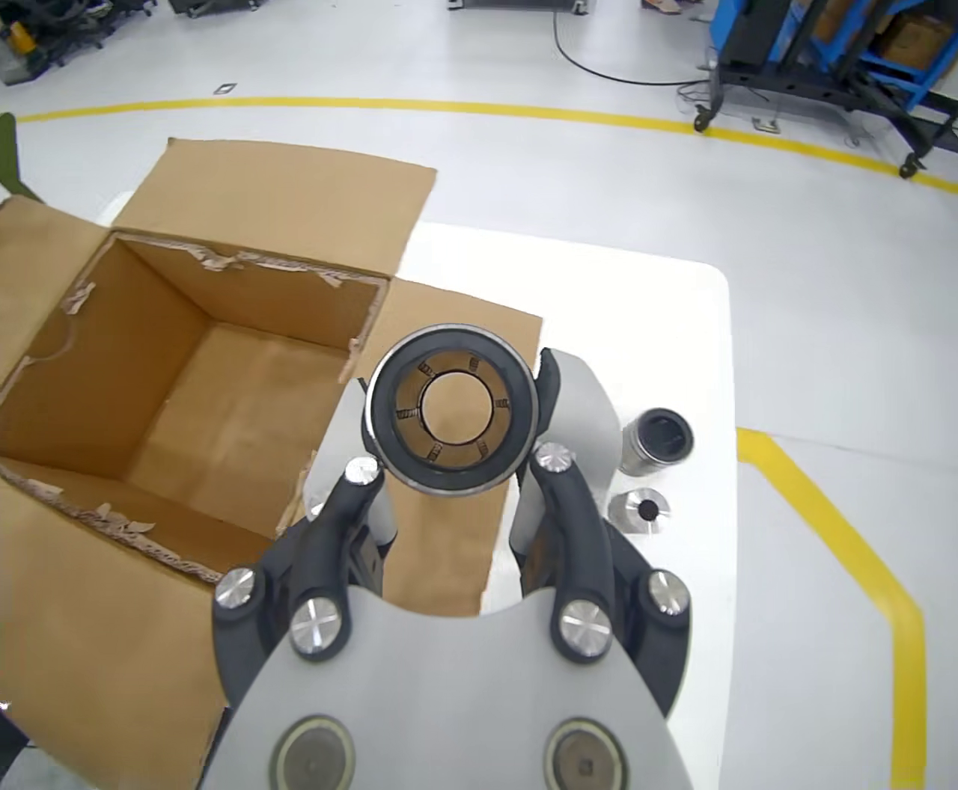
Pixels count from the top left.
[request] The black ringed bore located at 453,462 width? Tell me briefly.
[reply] I'd put it at 4.7 cm.
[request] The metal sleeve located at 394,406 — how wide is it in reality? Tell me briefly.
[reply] Probably around 4.7 cm.
